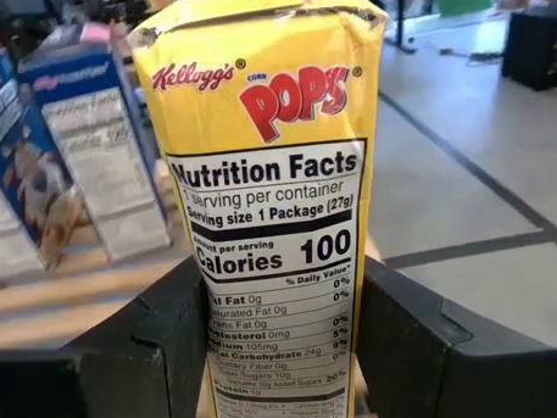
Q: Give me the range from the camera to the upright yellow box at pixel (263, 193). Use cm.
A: Roughly 7.1 cm.
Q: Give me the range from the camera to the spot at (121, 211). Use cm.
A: Roughly 21.3 cm.
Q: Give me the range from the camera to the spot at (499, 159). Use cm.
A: Roughly 222.3 cm.
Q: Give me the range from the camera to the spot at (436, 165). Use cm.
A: Roughly 226.4 cm.
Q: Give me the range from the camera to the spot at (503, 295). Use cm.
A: Roughly 144.5 cm.
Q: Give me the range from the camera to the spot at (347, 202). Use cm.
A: Roughly 7.5 cm.
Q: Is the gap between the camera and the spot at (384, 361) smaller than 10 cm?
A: Yep.
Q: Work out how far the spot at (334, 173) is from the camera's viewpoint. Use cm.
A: Roughly 7.2 cm.
